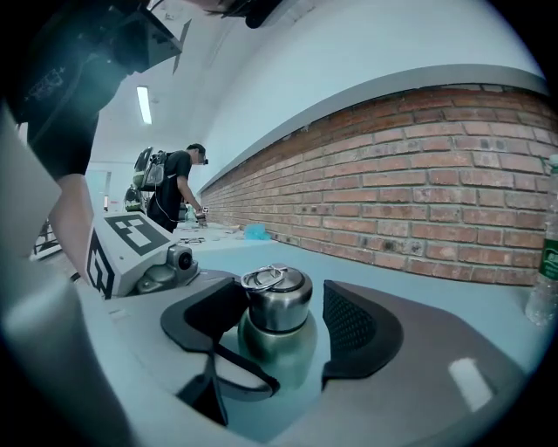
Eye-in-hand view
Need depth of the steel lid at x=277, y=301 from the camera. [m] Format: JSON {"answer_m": 0.067}
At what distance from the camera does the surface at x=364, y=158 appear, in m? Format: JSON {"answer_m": 0.422}
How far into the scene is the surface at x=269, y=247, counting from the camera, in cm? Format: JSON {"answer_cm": 65.4}
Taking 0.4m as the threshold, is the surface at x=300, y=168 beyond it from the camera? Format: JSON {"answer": true}
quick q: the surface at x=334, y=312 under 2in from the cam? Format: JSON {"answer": false}
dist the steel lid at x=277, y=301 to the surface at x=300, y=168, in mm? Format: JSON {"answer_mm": 695}
